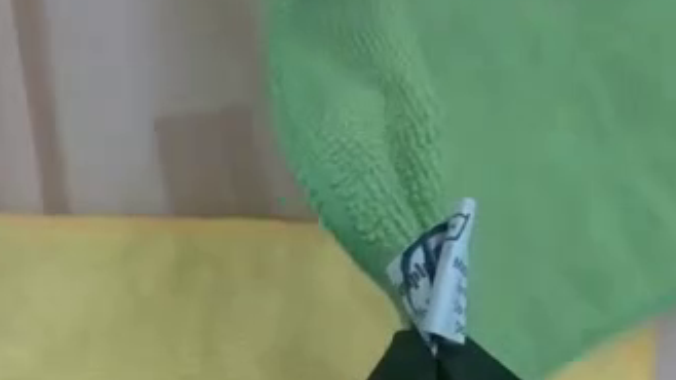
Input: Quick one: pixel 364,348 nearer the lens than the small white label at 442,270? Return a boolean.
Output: false
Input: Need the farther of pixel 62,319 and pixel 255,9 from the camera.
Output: pixel 255,9
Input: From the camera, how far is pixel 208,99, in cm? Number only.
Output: 26.5
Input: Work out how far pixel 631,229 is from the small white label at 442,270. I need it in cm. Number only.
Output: 20.3
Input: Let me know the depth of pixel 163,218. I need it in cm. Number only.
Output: 24.9
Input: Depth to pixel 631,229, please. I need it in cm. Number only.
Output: 27.7
